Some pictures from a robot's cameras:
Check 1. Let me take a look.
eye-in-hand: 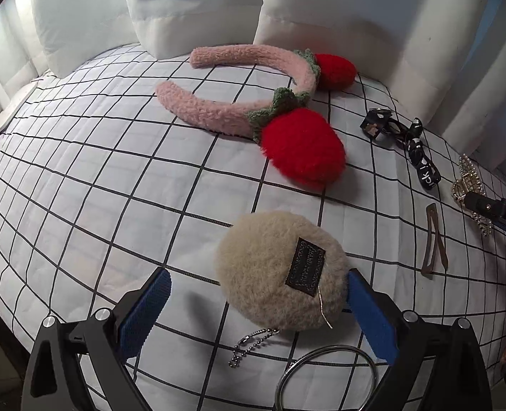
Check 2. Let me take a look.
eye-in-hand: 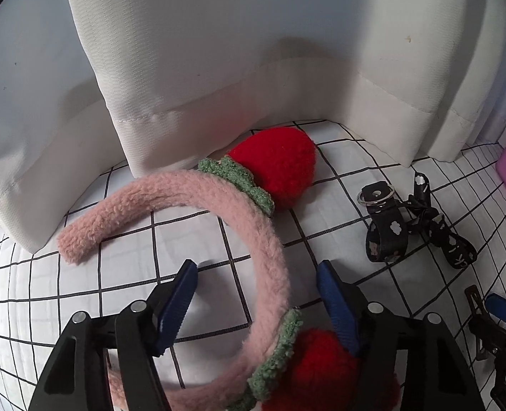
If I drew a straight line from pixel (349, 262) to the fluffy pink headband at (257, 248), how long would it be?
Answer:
6.4 cm
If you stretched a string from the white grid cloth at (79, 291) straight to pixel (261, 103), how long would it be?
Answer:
20.1 cm
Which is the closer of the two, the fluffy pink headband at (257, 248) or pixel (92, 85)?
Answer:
the fluffy pink headband at (257, 248)
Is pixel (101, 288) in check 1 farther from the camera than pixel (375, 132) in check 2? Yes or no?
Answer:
no
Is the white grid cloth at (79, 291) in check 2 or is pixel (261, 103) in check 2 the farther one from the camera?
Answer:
pixel (261, 103) in check 2
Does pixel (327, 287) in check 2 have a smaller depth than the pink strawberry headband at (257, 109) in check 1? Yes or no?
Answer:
yes
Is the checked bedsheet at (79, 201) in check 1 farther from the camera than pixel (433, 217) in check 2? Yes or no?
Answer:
yes
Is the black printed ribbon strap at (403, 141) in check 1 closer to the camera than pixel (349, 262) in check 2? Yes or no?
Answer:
no
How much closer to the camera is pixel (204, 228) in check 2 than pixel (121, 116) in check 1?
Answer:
4.9 cm
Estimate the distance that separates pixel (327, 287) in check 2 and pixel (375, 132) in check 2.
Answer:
15.2 cm
